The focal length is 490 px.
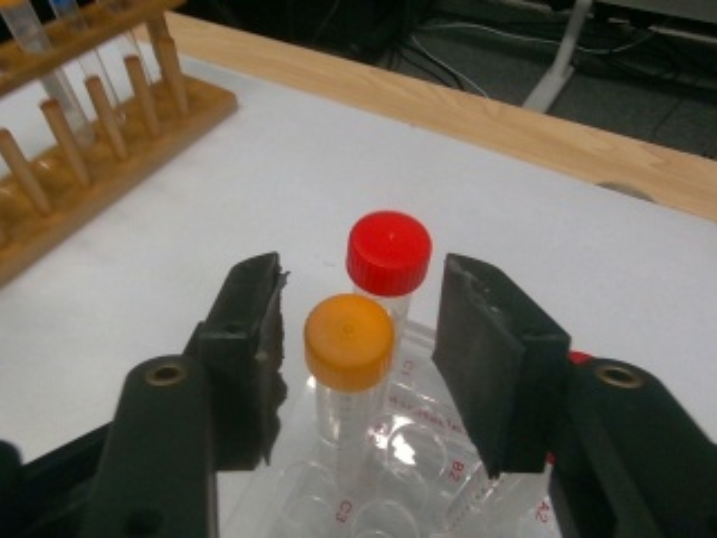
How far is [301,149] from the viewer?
0.347m

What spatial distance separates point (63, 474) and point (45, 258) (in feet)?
0.856

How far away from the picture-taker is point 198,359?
0.072 metres

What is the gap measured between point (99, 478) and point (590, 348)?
0.815 ft

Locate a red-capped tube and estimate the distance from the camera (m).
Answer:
[388,254], 0.119 m

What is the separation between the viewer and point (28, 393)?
221mm

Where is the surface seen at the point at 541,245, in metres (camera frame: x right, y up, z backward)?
(0.106, 0.014, -0.296)

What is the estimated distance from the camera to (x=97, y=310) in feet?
0.830

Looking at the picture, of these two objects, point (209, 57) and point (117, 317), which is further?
point (209, 57)

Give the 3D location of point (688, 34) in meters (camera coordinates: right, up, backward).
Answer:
(1.112, 0.794, -1.752)

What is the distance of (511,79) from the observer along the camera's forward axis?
1.602 metres

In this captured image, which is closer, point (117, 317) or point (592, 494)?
point (592, 494)

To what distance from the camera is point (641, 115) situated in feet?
4.892

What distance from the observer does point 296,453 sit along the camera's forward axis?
0.692 ft

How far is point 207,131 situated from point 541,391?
1.104ft

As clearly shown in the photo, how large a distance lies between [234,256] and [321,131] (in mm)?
133

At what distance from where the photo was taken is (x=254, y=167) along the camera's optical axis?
334mm

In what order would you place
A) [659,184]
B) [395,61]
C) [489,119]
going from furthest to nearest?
[395,61], [489,119], [659,184]
